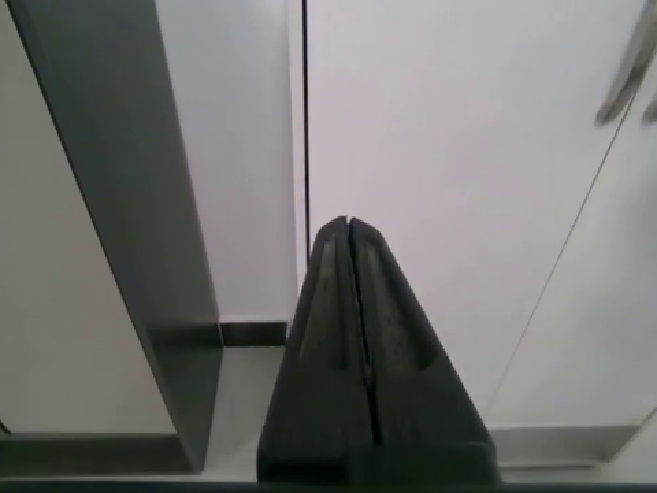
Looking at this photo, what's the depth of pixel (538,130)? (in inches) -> About 12.4 in.
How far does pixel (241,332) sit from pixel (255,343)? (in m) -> My estimate is 0.038 m.
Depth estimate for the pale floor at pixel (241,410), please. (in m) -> Maybe 0.735 m.
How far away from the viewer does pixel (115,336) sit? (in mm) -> Maybe 441 mm.
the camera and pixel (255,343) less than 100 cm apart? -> Yes.
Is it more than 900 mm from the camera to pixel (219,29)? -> No.
